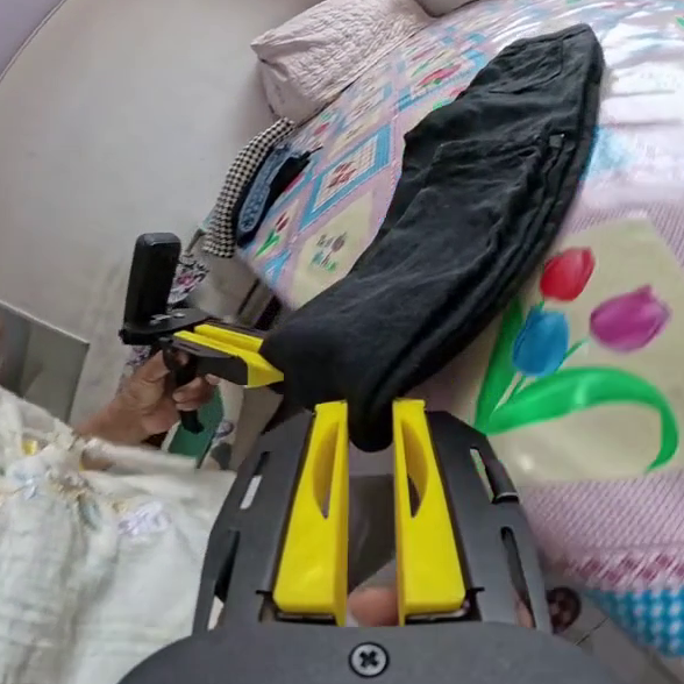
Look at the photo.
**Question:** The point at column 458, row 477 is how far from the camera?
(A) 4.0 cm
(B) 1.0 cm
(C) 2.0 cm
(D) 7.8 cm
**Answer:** (D) 7.8 cm

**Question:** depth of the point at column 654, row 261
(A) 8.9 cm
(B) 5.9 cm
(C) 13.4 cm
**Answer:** (C) 13.4 cm

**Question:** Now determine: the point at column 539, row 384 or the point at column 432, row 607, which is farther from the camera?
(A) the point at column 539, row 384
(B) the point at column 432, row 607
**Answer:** (A) the point at column 539, row 384

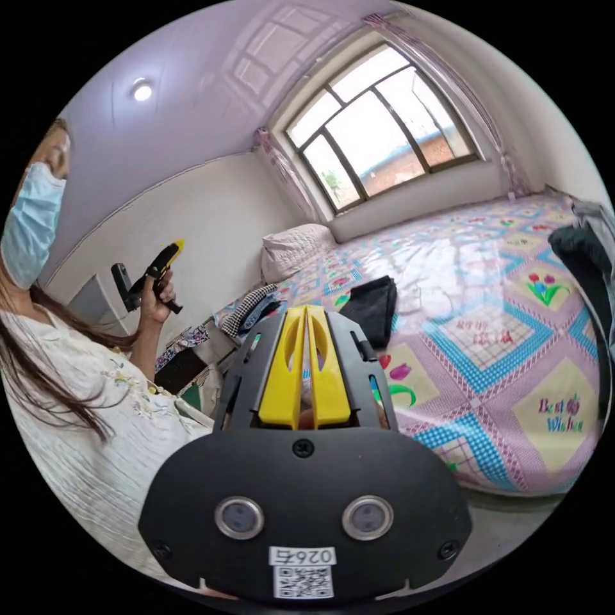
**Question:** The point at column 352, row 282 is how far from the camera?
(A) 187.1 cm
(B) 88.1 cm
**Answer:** (B) 88.1 cm

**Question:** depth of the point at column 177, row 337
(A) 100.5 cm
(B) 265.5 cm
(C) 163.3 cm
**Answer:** (C) 163.3 cm

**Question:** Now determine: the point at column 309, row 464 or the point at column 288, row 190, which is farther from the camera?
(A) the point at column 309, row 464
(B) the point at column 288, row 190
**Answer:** (B) the point at column 288, row 190

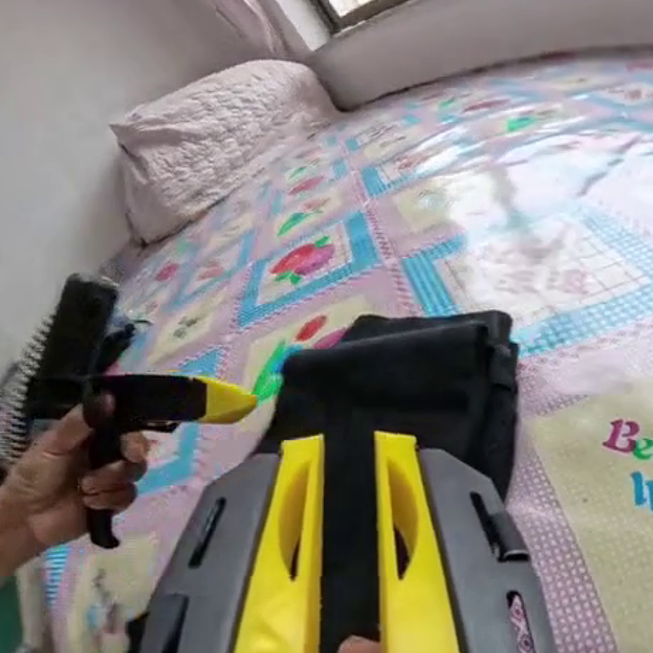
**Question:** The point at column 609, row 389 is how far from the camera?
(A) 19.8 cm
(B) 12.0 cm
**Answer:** (A) 19.8 cm

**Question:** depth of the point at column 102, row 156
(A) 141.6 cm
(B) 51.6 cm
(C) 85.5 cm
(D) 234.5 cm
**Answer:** (A) 141.6 cm

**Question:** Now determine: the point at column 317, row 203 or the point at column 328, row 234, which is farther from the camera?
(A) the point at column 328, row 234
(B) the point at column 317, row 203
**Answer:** (B) the point at column 317, row 203

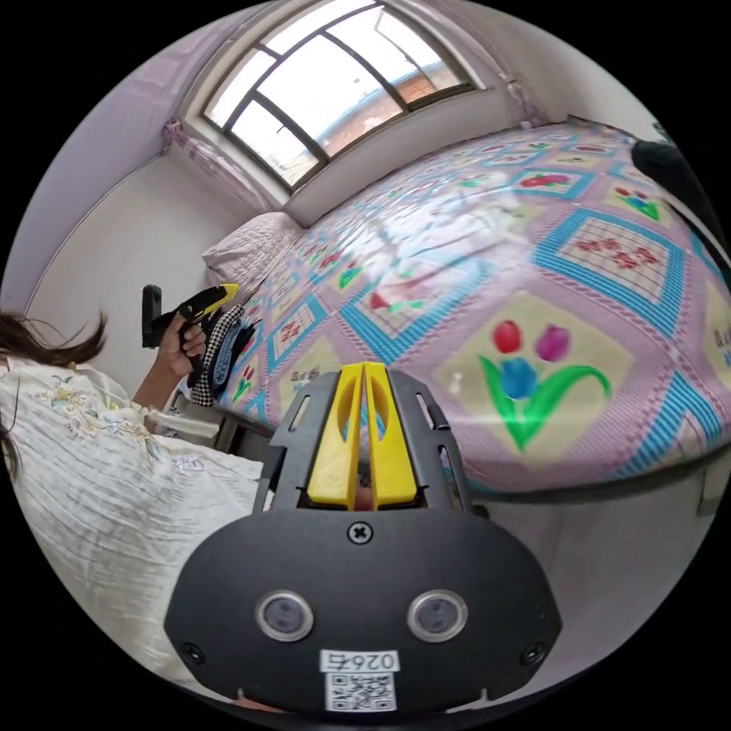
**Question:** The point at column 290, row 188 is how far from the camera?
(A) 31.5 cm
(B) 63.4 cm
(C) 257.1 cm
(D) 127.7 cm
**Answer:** (D) 127.7 cm

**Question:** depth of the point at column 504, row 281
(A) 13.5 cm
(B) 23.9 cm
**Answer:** (B) 23.9 cm

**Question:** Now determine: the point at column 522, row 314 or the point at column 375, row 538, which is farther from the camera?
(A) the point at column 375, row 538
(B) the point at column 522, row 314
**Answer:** (B) the point at column 522, row 314

